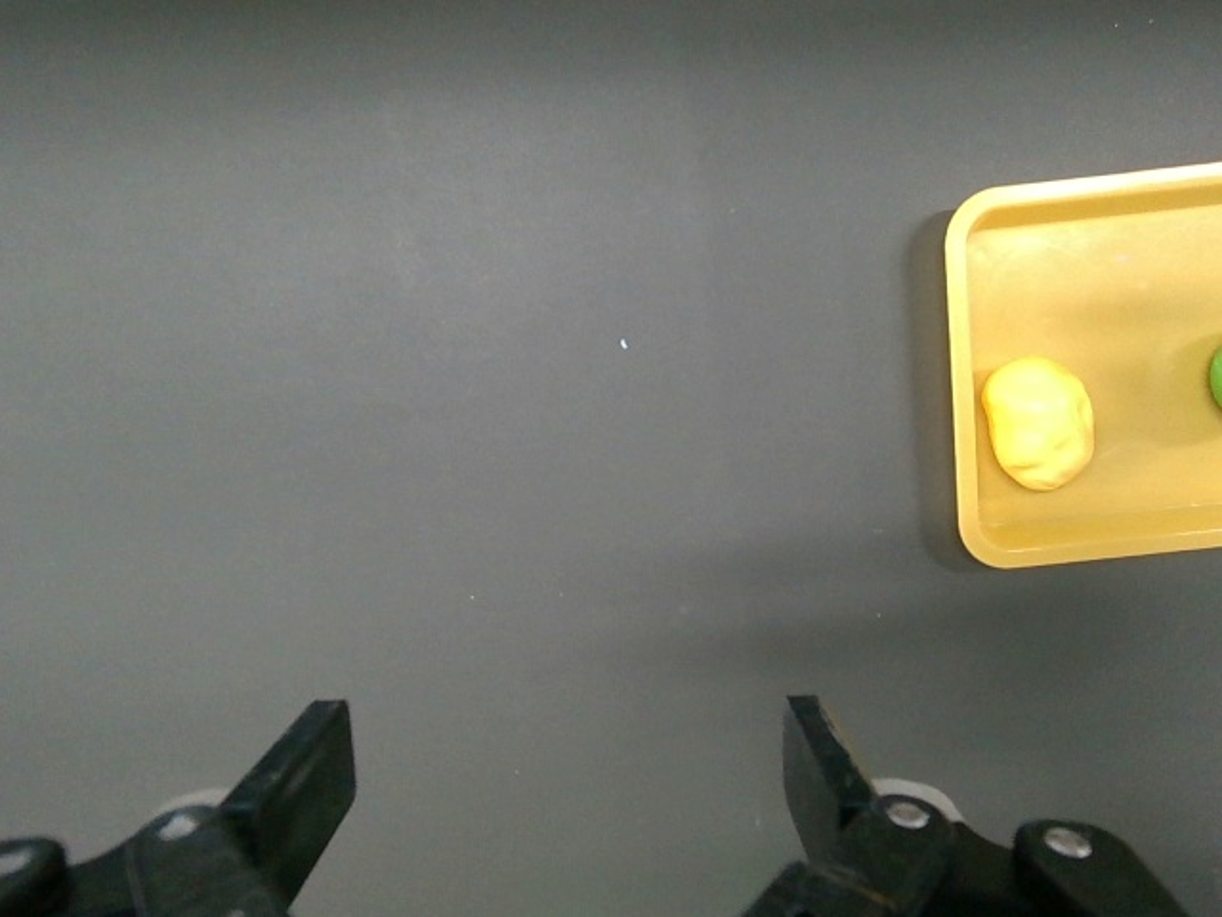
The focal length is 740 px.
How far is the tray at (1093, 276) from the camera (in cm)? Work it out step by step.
True size ≈ 26.2 cm
Opposite edges: (1082, 180), (1099, 558)
Size in the image = √((1099 - 1082)² + (558 - 180)²) = 378 px
Distance from the camera = focal length × true size / size in the image = 740 × 26.2 / 378 = 51.3 cm
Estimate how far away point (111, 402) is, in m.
0.54
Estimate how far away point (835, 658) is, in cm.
55.8
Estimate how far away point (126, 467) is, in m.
0.54
